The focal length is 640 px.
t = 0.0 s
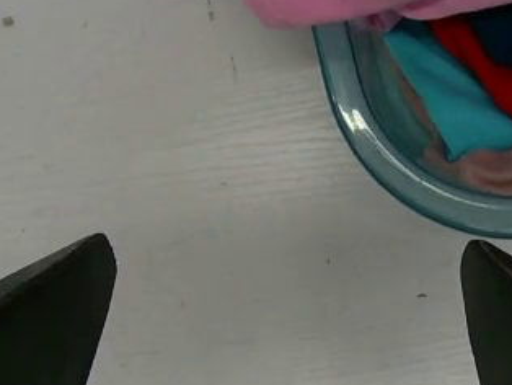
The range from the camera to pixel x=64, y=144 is 14.0 inches.
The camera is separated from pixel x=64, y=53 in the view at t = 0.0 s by 13.9 inches.
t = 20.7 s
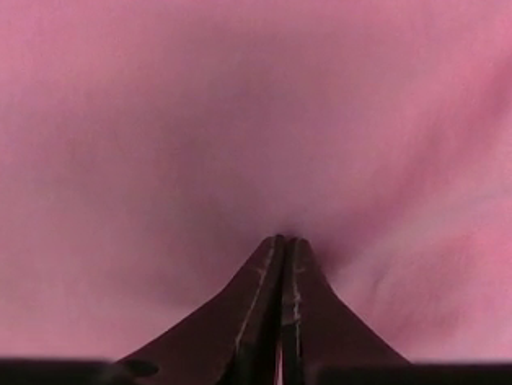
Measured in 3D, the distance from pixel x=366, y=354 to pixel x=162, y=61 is 3.0 inches.
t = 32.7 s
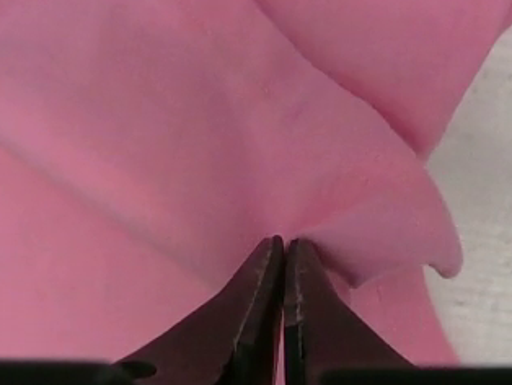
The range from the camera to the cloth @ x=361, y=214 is 6.9 inches.
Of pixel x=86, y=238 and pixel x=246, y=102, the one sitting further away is pixel x=86, y=238.
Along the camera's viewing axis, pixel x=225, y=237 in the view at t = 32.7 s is 7.8 inches out.
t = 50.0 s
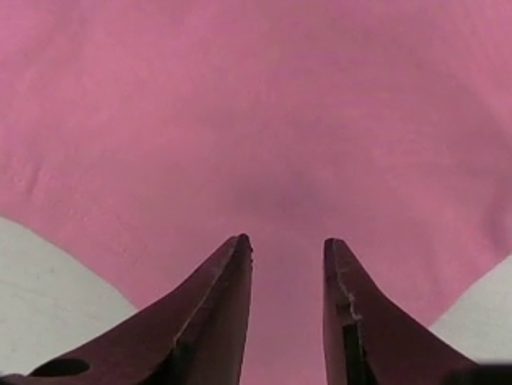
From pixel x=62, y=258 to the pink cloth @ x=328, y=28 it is 4.8 inches.
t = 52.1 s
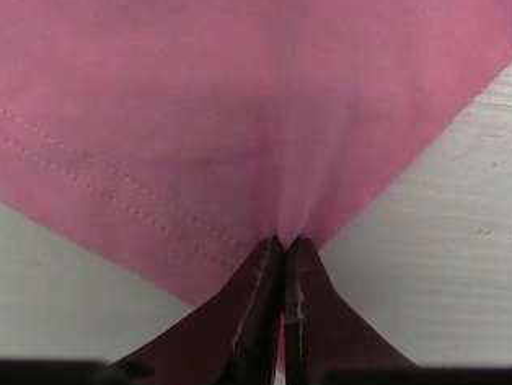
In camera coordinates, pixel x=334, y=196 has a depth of 5.6 inches.
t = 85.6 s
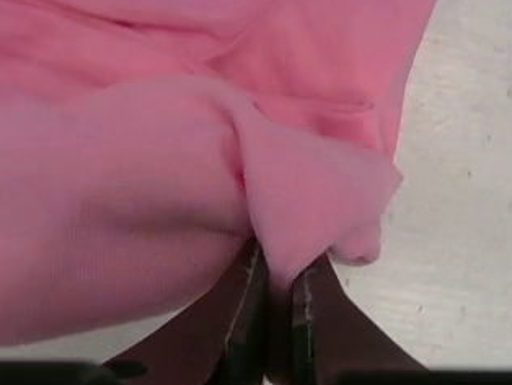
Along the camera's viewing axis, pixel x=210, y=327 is 3.7 inches out.
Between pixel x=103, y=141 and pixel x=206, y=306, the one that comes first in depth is pixel x=206, y=306.
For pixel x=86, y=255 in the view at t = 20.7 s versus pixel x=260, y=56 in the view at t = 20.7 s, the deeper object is pixel x=86, y=255 in the view at t = 20.7 s.
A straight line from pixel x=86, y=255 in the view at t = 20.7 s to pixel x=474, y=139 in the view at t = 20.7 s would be 3.7 inches long.
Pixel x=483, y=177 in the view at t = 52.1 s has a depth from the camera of 5.3 inches.
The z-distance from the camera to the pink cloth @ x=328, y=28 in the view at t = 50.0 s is 7.2 inches.
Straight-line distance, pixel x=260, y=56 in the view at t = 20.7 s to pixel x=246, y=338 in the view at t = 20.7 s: 2.5 inches.
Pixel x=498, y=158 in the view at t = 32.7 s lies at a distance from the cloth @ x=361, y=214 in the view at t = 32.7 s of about 2.3 inches.
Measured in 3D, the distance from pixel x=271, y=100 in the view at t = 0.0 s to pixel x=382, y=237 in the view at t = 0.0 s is 3.6 inches.
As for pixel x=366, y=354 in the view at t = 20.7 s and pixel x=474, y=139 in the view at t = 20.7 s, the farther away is pixel x=474, y=139 in the view at t = 20.7 s.
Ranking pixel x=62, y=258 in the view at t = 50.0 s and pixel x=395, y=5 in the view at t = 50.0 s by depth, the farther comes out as pixel x=62, y=258 in the view at t = 50.0 s.
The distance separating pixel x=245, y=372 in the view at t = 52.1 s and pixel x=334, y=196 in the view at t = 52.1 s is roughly 2.7 inches.
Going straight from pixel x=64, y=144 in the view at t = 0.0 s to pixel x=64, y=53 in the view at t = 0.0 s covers 1.9 inches.
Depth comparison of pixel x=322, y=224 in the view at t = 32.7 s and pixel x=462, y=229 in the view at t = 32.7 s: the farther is pixel x=462, y=229 in the view at t = 32.7 s.
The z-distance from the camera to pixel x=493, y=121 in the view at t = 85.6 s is 10.3 inches.
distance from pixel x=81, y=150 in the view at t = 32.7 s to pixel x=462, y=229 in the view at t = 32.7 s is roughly 4.9 inches
